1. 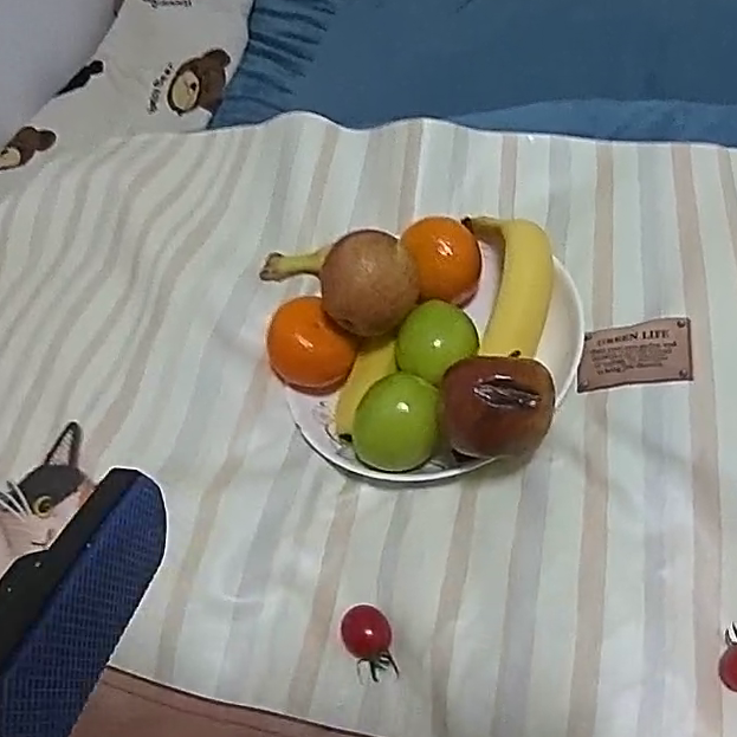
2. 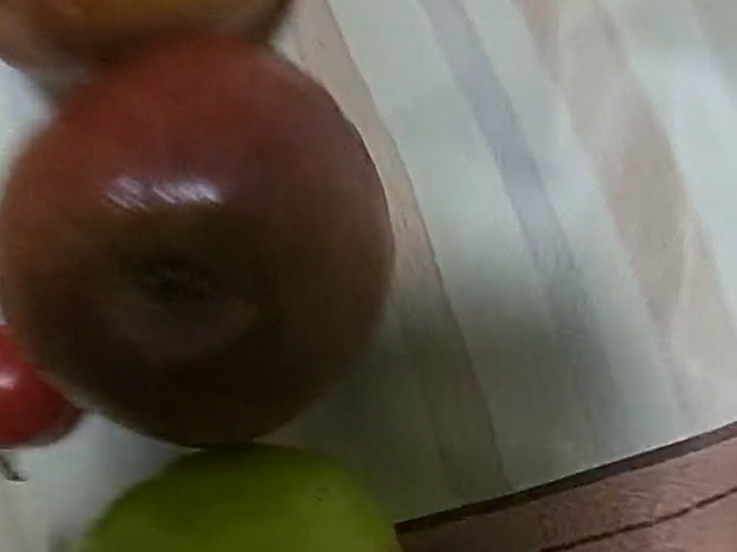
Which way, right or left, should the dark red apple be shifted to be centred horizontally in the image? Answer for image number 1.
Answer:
left
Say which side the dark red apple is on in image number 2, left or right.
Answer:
left
